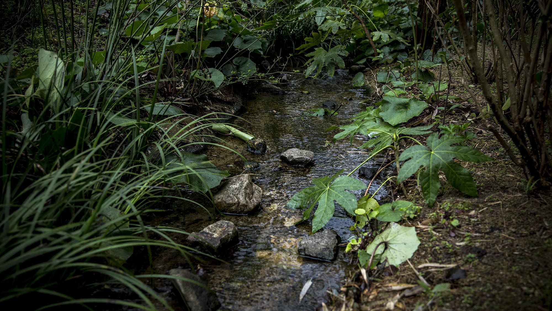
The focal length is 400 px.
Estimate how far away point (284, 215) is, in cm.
175.4
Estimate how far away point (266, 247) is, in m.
1.55
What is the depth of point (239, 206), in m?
1.76
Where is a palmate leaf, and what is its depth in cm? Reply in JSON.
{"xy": [442, 162], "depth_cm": 145.0}
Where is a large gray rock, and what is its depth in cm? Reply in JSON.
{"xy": [216, 235], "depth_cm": 151.5}
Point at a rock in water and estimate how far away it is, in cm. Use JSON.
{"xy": [194, 291], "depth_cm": 125.8}
